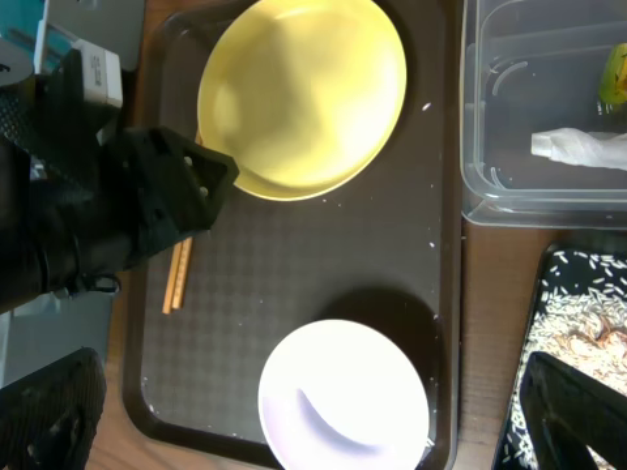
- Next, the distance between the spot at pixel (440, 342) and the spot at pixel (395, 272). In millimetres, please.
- About 61 mm apart.
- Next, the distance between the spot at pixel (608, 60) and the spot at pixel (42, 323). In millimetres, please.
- About 481 mm apart.
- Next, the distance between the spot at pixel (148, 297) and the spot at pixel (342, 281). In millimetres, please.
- About 194 mm apart.
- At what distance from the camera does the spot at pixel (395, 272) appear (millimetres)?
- Depth: 327 mm.
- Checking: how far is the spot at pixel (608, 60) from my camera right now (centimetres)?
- Looks like 28.7 cm.
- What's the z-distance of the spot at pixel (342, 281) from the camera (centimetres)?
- That's 34.0 cm.
